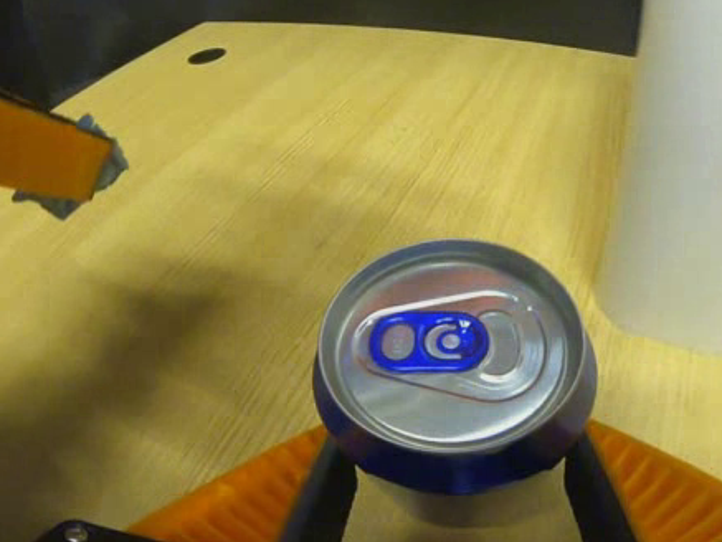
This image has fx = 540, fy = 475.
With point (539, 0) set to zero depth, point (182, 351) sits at -8 inches.
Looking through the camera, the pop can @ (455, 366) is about 4 inches away.
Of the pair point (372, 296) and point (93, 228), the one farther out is point (93, 228).
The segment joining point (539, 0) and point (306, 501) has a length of 22 inches.
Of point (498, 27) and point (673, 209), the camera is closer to point (673, 209).
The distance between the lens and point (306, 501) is 4 inches.
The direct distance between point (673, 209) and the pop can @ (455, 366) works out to 5 inches.
